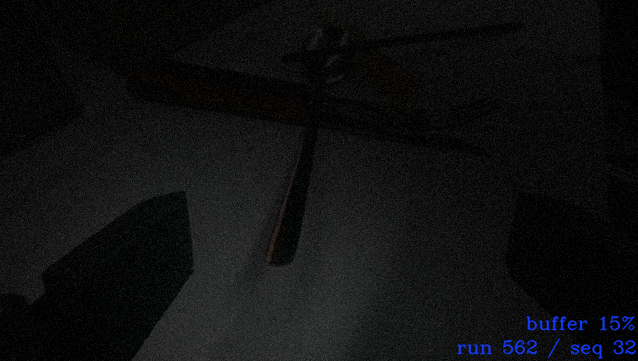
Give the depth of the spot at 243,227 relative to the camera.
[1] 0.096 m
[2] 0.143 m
[2] 0.143 m
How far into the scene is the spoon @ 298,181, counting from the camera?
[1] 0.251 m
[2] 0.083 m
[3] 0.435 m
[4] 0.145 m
[4] 0.145 m
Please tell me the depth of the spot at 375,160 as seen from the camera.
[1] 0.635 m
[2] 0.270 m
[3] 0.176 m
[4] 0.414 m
[3] 0.176 m
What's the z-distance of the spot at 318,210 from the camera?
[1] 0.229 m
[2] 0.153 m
[2] 0.153 m
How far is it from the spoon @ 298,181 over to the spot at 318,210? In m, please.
0.018 m
